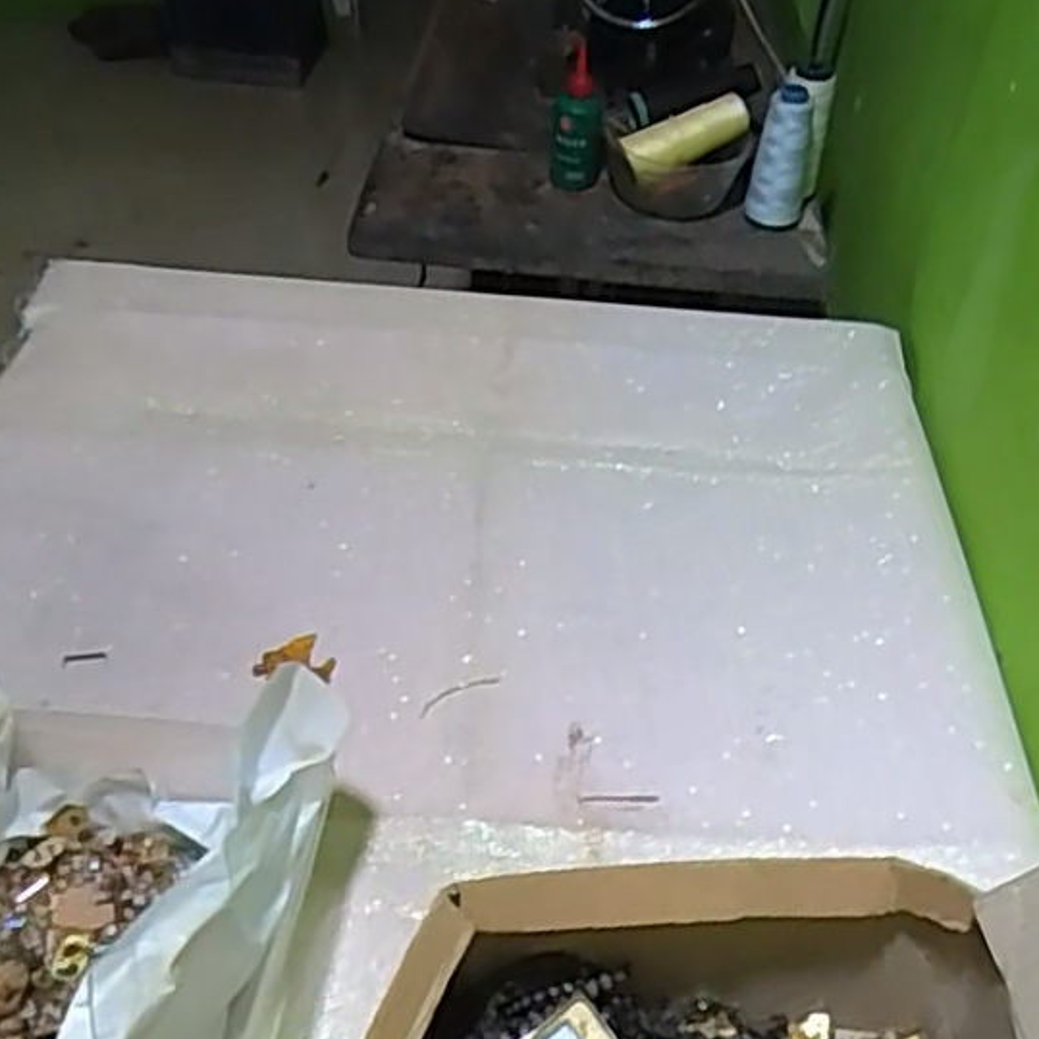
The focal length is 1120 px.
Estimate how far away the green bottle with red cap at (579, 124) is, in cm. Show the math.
Endpoints: (582, 37), (574, 191)
Physical size: about 13.1 cm
Size in pixels = sqrt((582 - 574)^2 + (191 - 37)^2) = 154 px
Depth = focal length * physical size / size in pixels = 1120 * 13.1 / 154 = 95.3 cm
